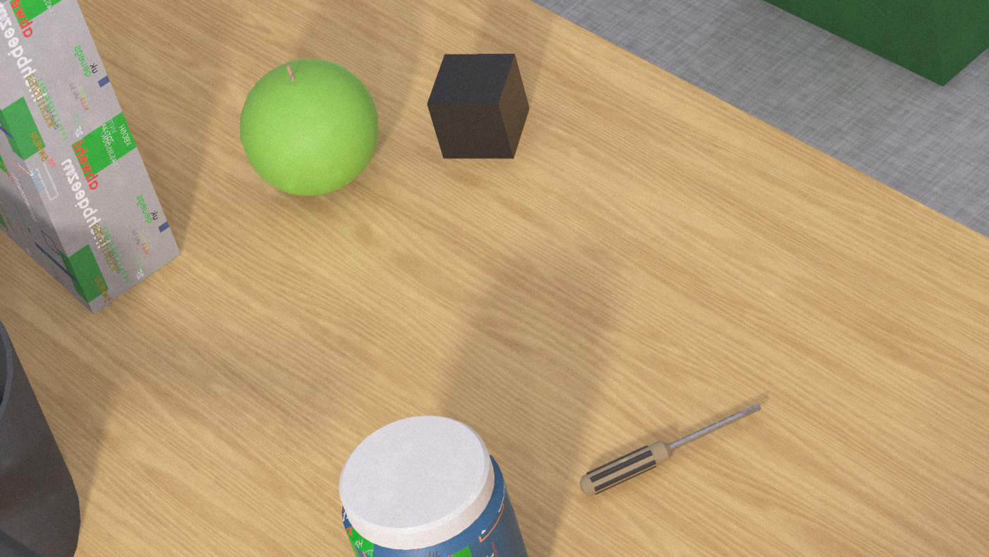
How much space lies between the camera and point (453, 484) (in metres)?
1.22

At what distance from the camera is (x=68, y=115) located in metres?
1.43

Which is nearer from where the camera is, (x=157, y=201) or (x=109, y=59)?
(x=157, y=201)

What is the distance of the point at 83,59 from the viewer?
1.41m

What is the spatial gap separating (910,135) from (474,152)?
0.99 metres

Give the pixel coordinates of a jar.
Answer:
(427, 494)

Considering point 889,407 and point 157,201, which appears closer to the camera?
point 889,407

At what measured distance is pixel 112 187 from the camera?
1468 millimetres

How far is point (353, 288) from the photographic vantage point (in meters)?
1.48

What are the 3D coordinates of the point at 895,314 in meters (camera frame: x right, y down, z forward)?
(0.206, 0.019, 1.376)

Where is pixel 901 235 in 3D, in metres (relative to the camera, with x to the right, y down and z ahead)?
(0.215, -0.023, 1.415)

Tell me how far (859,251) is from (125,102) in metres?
0.48

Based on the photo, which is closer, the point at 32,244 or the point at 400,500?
the point at 400,500

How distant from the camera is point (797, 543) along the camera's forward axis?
1.28 metres

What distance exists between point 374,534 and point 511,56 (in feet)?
1.28

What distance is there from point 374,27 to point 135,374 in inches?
11.56

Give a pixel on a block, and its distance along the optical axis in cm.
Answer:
(478,106), 149.8 cm

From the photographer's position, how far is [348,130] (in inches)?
58.71

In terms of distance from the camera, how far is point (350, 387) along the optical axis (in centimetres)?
142.1
